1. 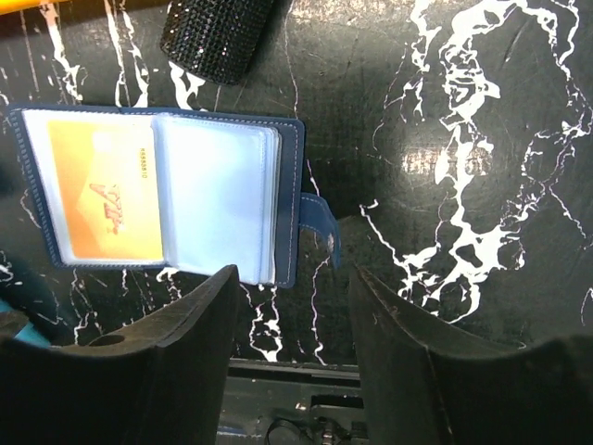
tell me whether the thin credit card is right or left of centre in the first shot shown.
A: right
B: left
B: left
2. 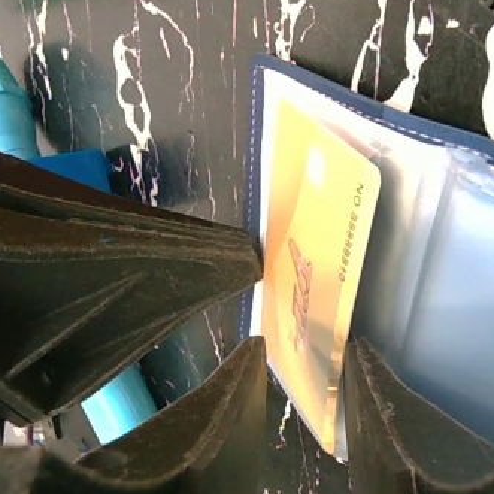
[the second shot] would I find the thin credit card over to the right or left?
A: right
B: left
A: right
